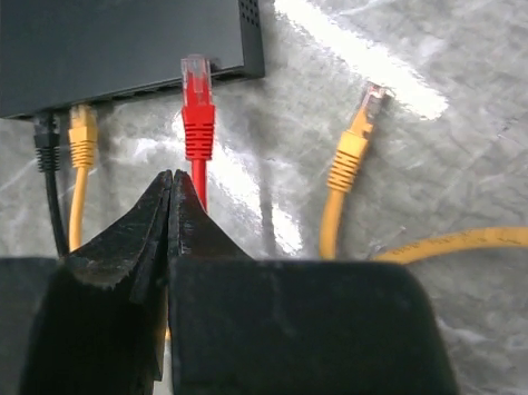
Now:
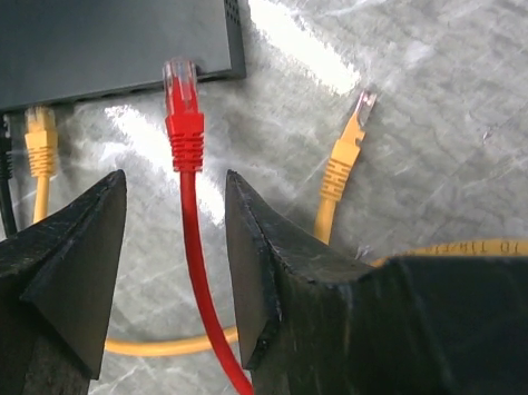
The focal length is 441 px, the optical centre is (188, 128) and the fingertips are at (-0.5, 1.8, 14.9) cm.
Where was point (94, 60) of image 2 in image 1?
[126, 61]
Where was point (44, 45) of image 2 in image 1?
[86, 49]
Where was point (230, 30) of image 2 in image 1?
[244, 30]
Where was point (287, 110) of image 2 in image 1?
[303, 106]
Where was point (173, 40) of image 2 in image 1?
[193, 41]
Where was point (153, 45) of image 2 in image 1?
[176, 45]
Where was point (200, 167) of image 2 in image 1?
[210, 155]
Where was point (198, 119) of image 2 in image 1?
[209, 110]
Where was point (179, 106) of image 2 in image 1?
[192, 98]
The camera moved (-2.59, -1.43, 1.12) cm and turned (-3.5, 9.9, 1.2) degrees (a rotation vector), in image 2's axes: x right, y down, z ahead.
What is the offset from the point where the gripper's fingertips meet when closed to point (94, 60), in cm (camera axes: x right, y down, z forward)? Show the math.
Match in image 1: (126, 61)
Lens distortion: small
Corrected for the turn = (126, 61) rotated by (3.5, -9.9, -1.2) degrees = (43, 32)
Parallax in x = 43 - 94 = -51 px
Pixels from centre = 43 - 188 = -145 px
Depth = (focal length * move right - pixels from centre * move ahead) / parallax = (441 * (-2.59) - (-145) * 1.12) / (-51) = (-1142.19 - (-162.4)) / (-51) = -979.79 / (-51) = 19.2 cm
Right of the camera = (x - centre x) * depth / focal length = (94 - 188) * 19.2 / 441 = -4.1 cm
Down from the camera = (y - centre y) * depth / focal length = (60 - 128) * 19.2 / 441 = -3.0 cm
From the fingertips = (right, down, depth) - fingertips = (-4.1, -3.0, 19.2) - (-0.5, 1.8, 14.9) = (-3.6, -4.8, 4.3) cm
Between the fingers? no
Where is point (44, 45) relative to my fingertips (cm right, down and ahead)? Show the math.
Match in image 1: (86, 49)
Lens distortion: small
Corrected for the turn = (86, 49) rotated by (3.5, -9.9, -1.2) degrees = (-3, 18)
Parallax in x = -3 - 44 = -47 px
Pixels from centre = -3 - 188 = -191 px
Depth = (focal length * move right - pixels from centre * move ahead) / parallax = (441 * (-2.59) - (-191) * 1.12) / (-47) = (-1142.19 - (-213.92)) / (-47) = -928.27 / (-47) = 19.8 cm
Right of the camera = (x - centre x) * depth / focal length = (44 - 188) * 19.8 / 441 = -6.5 cm
Down from the camera = (y - centre y) * depth / focal length = (45 - 128) * 19.8 / 441 = -3.7 cm
From the fingertips = (right, down, depth) - fingertips = (-6.5, -3.7, 19.8) - (-0.5, 1.8, 14.9) = (-6.0, -5.5, 4.9) cm
Between the fingers? no
